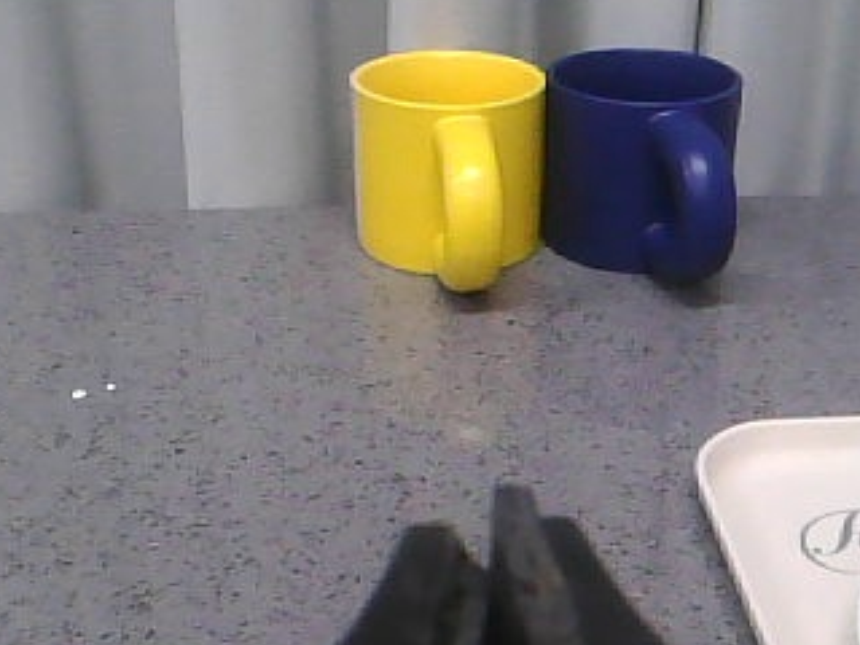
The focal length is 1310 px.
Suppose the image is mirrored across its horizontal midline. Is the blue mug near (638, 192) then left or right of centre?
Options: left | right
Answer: right
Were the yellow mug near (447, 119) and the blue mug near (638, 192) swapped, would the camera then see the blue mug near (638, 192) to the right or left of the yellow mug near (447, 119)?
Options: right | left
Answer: left
